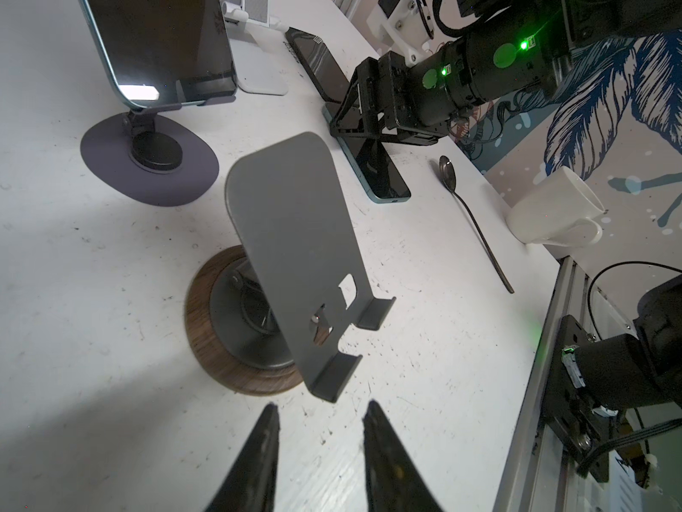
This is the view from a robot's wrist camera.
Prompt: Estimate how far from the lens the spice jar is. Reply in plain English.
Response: I don't see a spice jar.

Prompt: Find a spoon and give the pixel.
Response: column 447, row 172

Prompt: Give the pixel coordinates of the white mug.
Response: column 555, row 208

